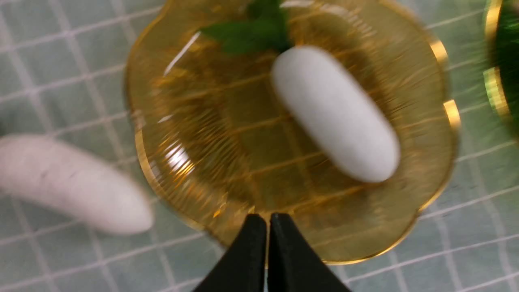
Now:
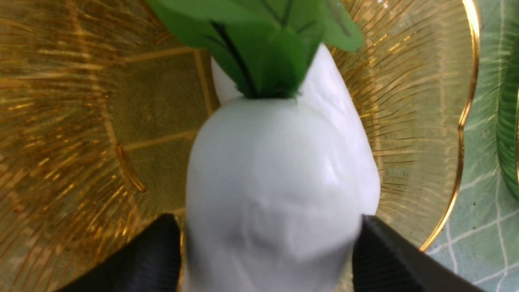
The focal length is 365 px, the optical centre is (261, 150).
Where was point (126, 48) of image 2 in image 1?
[211, 96]
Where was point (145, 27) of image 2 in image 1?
[219, 85]
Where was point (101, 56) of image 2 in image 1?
[199, 102]
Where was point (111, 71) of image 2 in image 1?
[204, 109]
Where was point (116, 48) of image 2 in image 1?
[206, 97]
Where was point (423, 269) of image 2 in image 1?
on the gripper
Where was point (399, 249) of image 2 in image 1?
on the gripper
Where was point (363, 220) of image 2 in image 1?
on the gripper
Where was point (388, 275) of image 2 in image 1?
on the gripper
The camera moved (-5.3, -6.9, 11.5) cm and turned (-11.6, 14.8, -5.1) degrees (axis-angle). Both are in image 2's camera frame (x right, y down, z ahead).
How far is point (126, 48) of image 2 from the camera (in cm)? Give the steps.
In image 1: (211, 96)
Lens distortion: small
Corrected for the turn = (211, 96) rotated by (11.6, -14.8, 5.1) degrees = (112, 0)
Parallax in y = 0 − 48 = -48 px
Pixels from centre = 0 − 150 = -150 px
Depth = (focal length × move down − pixels from centre × move ahead) / parallax = (365 × (-6.9) − (-150) × 11.5) / (-48) = (-2518.5 − (-1725)) / (-48) = -793.5 / (-48) = 16.5 cm
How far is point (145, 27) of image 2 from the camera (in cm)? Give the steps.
In image 1: (219, 85)
Lens distortion: small
Corrected for the turn = (219, 85) rotated by (11.6, -14.8, 5.1) degrees = (123, -12)
Parallax in y = -12 − 27 = -39 px
Pixels from centre = -12 − 150 = -162 px
Depth = (focal length × move down − pixels from centre × move ahead) / parallax = (365 × (-6.9) − (-162) × 11.5) / (-39) = (-2518.5 − (-1863)) / (-39) = -655.5 / (-39) = 16.8 cm
